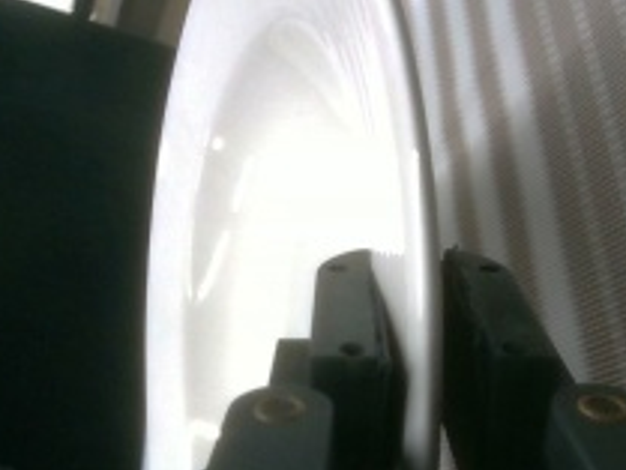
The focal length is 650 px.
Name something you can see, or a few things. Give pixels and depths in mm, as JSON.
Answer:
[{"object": "plate", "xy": [271, 202], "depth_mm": 203}]

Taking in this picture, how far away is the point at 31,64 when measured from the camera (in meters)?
1.581

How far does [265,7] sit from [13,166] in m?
1.620

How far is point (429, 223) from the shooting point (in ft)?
0.257

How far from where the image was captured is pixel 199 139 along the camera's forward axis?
0.228m

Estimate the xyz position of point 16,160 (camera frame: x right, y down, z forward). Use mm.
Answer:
(-721, -181, 1634)

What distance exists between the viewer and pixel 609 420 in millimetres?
64

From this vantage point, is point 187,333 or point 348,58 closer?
point 348,58

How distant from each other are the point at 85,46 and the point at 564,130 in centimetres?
156.9

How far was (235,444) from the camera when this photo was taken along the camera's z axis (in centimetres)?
6.4

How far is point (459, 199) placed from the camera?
22.9 centimetres

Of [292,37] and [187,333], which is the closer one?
[292,37]

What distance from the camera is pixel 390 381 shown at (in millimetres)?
80

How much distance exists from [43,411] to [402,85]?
1.750 meters

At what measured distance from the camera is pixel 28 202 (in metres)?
1.639

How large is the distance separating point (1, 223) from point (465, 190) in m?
1.617

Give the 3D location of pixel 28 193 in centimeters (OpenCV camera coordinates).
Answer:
(-69.5, -10.1, 163.9)

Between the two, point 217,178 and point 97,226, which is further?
point 97,226
